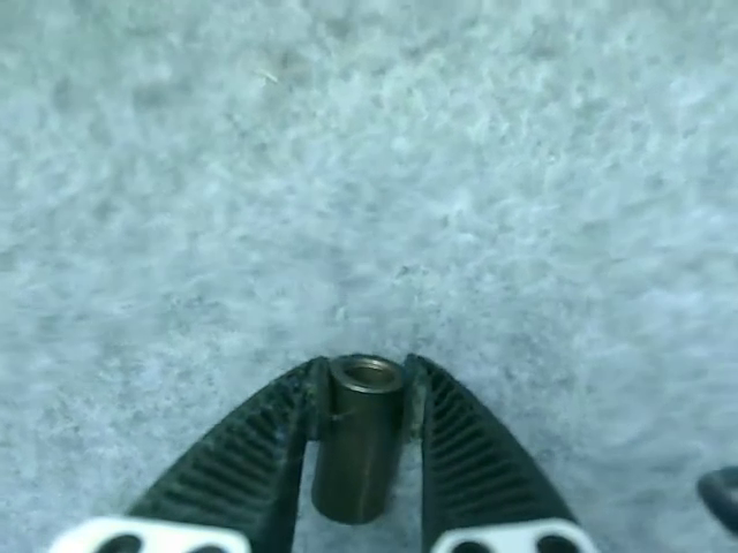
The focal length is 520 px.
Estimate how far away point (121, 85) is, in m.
0.115
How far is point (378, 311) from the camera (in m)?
0.116
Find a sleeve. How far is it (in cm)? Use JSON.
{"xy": [356, 462], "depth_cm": 10.9}
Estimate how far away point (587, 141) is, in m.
0.098
